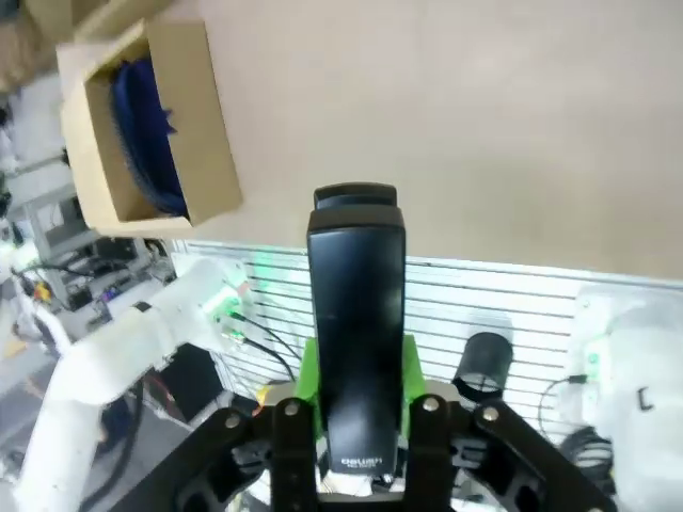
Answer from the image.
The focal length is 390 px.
The z-distance from the camera to pixel (418, 260) is 542 mm.
In camera coordinates, pixel (638, 308) has a depth of 386 mm.
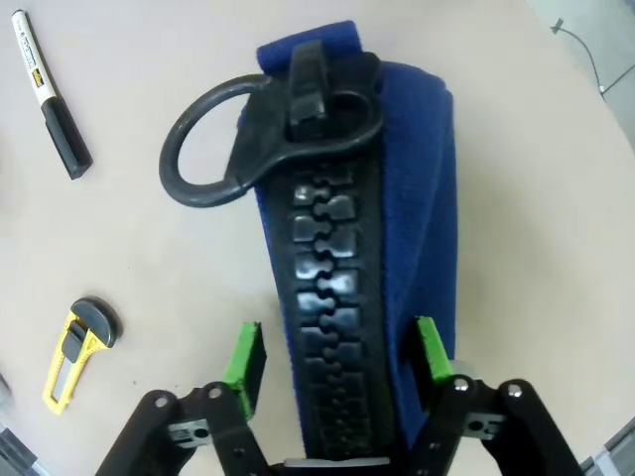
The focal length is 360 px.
The z-distance from the camera to pixel (607, 107) is 135 mm.
In camera coordinates, pixel (340, 412) has a depth of 92 mm.
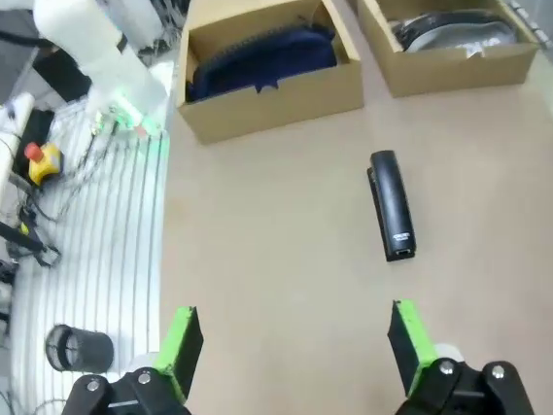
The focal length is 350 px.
The z-distance from the camera to pixel (236, 226) is 426 mm.
In camera coordinates, pixel (255, 12) has a depth of 497 mm.
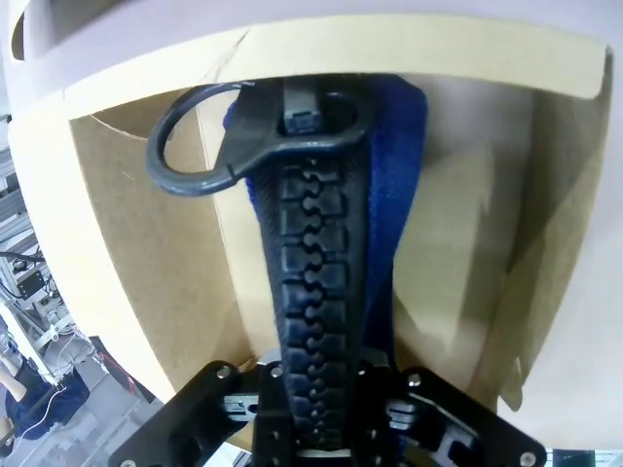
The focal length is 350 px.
The z-distance from the camera to pixel (576, 249) is 75 mm.
In camera coordinates, pixel (344, 227) has a depth of 72 mm.
